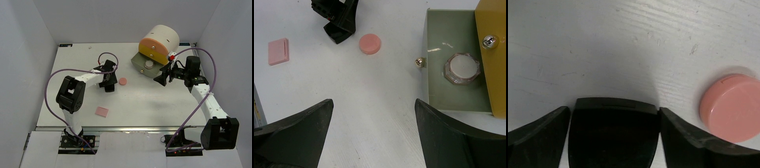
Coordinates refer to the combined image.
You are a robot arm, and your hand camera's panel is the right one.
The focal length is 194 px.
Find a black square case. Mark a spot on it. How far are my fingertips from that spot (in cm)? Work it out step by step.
Where the fingertips would meet: pixel (613, 111), depth ≈ 14.9 cm
Black square case: pixel (613, 141), depth ≈ 13.6 cm
Forward = object depth − fingertip depth = 13.6 − 14.9 = -1.3 cm
Right of the fingertips ≈ 0.1 cm
Down from the fingertips ≈ 2.0 cm
Straight-line distance = √(forward² + right² + down²) = √((-1.3)² + 0.1² + 2.0²) = 2.4 cm
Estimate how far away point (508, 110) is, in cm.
14.7
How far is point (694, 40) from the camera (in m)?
0.139
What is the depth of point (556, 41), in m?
0.131
